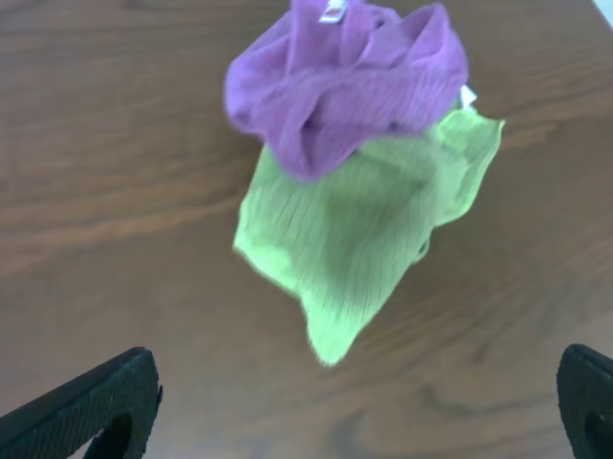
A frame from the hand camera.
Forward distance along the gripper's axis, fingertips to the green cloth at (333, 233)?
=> That'd be 19.5 cm.
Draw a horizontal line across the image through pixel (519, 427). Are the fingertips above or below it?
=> In the image, the fingertips are above pixel (519, 427).
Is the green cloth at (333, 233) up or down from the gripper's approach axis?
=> It's down in the gripper's frame.
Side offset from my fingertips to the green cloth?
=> About 1.4 cm left.
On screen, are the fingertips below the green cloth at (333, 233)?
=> Yes.
